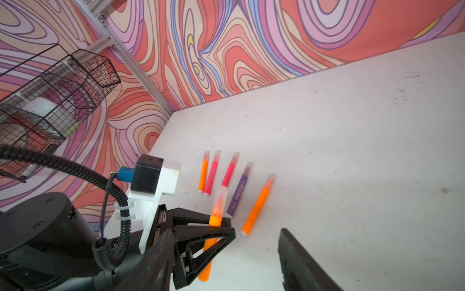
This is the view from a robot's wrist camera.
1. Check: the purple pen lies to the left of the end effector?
No.
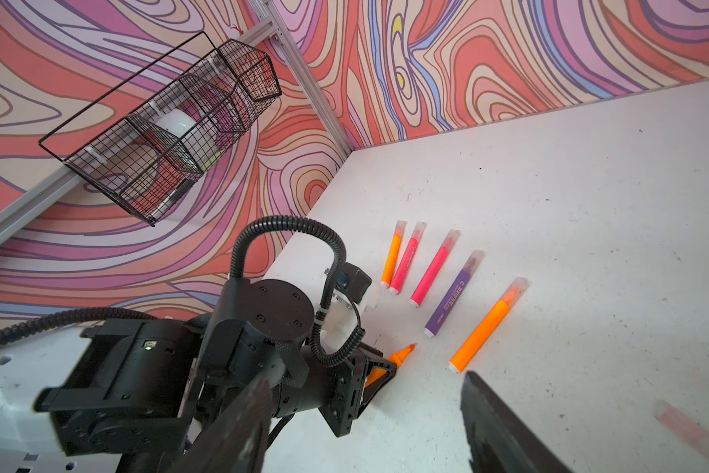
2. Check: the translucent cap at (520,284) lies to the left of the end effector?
No.
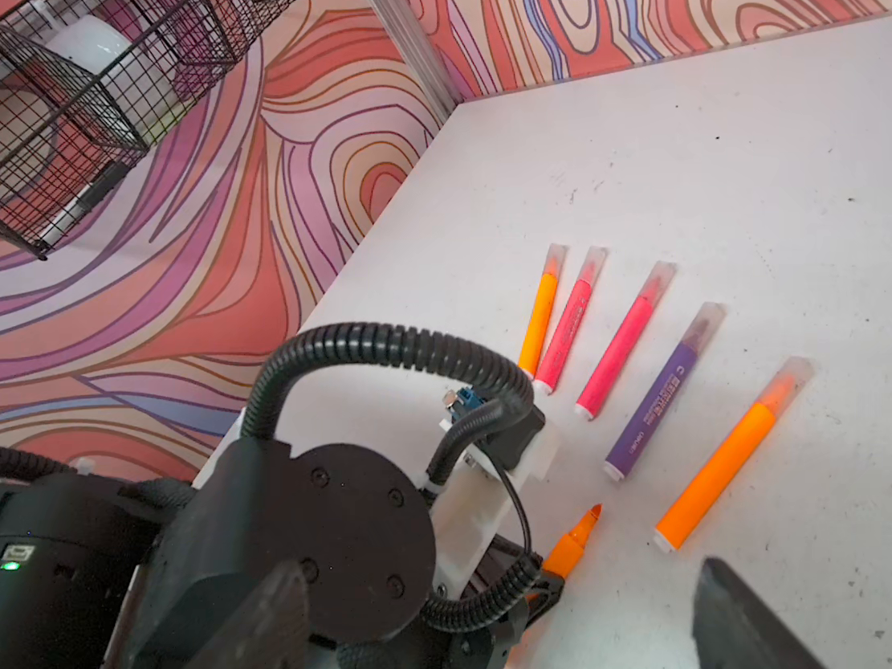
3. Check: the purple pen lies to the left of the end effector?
No.
